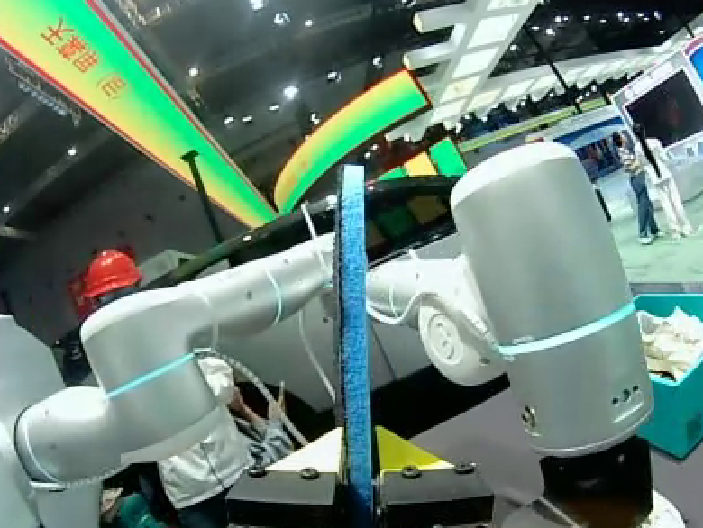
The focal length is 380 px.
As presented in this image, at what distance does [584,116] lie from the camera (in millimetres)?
6550

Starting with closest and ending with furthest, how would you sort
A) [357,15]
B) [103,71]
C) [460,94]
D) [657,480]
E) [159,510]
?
[657,480] < [159,510] < [103,71] < [357,15] < [460,94]

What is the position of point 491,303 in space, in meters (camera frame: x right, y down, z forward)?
(0.085, 0.023, 0.223)

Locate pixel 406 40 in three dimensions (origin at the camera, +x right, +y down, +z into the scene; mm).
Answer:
(1010, -4284, 6355)

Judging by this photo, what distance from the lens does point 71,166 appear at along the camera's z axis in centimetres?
539.5

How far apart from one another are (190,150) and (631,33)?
33.898 feet

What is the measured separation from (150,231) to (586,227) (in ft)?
23.628

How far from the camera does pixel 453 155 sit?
7009mm

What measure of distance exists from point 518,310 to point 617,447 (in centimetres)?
12.0

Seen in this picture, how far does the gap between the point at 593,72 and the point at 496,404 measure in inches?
363.25

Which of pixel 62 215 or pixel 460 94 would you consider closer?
pixel 62 215

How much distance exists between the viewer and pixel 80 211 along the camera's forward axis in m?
6.133

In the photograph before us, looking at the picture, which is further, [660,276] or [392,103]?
[392,103]

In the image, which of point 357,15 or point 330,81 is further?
point 330,81

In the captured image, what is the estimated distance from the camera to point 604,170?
6.414m

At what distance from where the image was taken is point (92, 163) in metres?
5.656

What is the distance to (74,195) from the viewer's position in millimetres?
6048

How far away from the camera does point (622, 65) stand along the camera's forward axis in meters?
6.544

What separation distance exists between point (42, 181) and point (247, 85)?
13.896 feet

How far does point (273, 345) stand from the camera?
8.781 ft

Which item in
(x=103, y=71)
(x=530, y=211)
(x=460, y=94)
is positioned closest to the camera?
(x=530, y=211)

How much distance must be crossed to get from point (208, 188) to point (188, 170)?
1.720ft

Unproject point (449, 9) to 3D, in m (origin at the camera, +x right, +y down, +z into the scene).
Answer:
(1.724, -4.647, 5.658)
